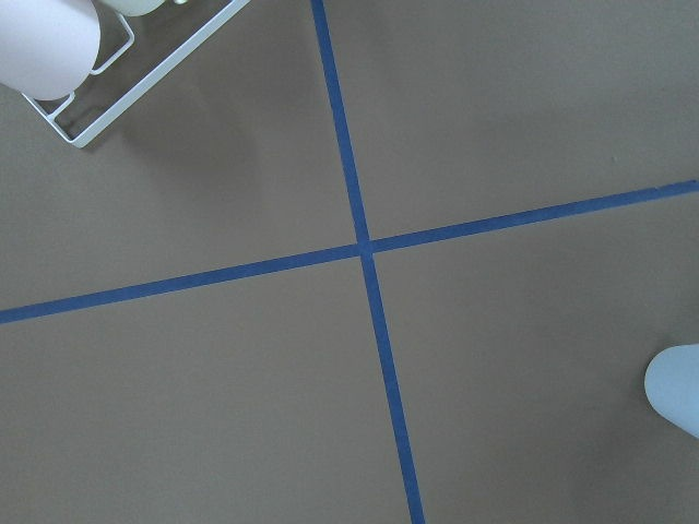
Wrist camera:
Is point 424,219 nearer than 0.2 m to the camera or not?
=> no
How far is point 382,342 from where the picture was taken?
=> about 39.1 cm
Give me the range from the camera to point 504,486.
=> about 38.5 cm
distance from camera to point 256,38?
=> about 40.5 cm
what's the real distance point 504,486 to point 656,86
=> about 33.6 cm
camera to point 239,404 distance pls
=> about 38.8 cm
